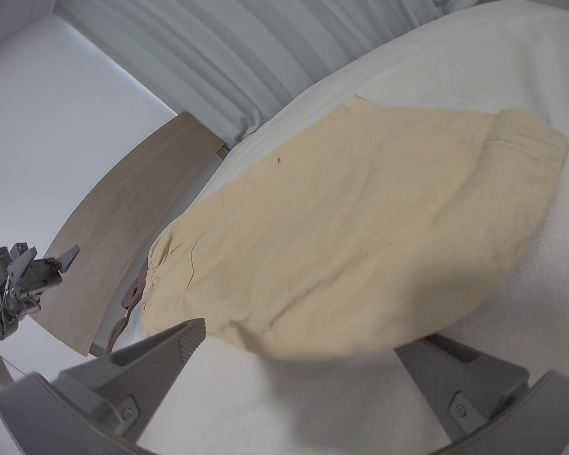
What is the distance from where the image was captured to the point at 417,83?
16.1 cm

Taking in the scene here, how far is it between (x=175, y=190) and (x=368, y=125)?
1.106m

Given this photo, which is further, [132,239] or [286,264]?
[132,239]

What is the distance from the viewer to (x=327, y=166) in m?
0.156

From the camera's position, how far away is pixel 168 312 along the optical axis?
17.9 cm

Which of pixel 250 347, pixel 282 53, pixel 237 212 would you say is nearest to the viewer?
pixel 250 347

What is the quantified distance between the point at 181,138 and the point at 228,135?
311 mm

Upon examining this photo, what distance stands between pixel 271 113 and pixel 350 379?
1.268m

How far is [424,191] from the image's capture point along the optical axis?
7.5 cm

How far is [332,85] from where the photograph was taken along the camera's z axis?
50.6cm

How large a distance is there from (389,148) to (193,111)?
139.8cm

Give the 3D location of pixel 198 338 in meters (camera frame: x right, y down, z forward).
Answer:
(-0.045, 0.057, 0.084)

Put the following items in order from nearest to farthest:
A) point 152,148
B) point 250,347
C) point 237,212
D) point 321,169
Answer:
point 250,347 → point 321,169 → point 237,212 → point 152,148

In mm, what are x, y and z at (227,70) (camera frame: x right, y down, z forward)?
(-340, -911, 873)

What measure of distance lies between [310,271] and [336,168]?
9.1 cm

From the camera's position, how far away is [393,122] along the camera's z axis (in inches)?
5.15

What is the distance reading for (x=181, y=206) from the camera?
3.298 feet

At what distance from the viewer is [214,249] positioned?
0.206m

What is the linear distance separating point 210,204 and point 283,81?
0.960 m

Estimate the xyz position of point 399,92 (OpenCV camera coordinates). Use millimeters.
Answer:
(140, -166, 177)

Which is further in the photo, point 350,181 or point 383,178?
point 350,181

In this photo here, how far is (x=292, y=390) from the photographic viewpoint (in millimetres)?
72

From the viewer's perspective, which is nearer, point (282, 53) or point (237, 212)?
point (237, 212)
